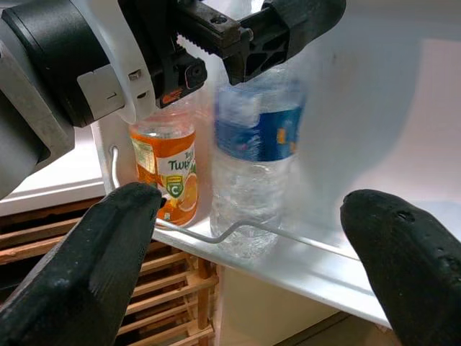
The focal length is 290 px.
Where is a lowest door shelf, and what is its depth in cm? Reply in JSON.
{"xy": [303, 264], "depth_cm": 23.4}
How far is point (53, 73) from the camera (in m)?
0.097
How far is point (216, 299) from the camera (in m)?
0.517
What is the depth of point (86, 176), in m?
0.369
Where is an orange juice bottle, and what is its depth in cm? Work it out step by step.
Location: (167, 170)
Opposite edges: (137, 171), (195, 168)
Span in the image = √((195 − 137)² + (171 − 168)²) = 58 px
Real span ≈ 5.0 cm
Depth = focal length × real span ÷ span in the image = 290 × 5.0 ÷ 58 = 25.0 cm
